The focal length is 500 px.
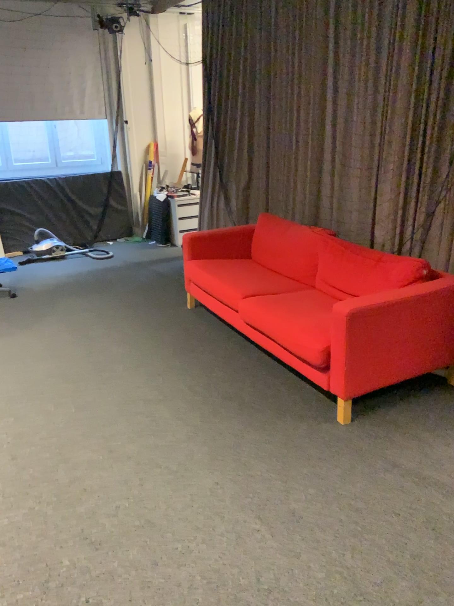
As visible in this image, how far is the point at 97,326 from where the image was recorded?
3.91m

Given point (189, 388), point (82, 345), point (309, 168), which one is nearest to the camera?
point (189, 388)

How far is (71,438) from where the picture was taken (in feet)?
8.29

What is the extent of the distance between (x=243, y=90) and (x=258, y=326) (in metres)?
2.67

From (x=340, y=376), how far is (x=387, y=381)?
1.09ft

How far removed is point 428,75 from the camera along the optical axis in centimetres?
295

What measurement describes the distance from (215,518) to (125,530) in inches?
13.8

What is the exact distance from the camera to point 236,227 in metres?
4.34

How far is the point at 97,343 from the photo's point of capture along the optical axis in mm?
3617

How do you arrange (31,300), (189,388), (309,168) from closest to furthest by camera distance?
(189,388), (309,168), (31,300)

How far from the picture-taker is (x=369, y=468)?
2242 millimetres

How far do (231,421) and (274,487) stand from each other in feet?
1.78

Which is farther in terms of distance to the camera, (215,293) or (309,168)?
(309,168)

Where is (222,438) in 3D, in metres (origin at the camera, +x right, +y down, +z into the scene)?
(-0.02, 0.70, 2.50)

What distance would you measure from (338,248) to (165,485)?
193 cm

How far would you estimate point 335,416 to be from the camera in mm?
2561

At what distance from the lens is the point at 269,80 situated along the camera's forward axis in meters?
4.43

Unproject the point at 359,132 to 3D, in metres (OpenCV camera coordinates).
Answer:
(0.95, -1.16, 3.58)

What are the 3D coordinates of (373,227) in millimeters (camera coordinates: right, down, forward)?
(1038, -485, 3541)

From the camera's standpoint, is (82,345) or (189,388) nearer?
(189,388)

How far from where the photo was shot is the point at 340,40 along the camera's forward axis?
3.62 meters

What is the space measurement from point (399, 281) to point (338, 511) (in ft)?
4.30

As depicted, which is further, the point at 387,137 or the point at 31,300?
the point at 31,300
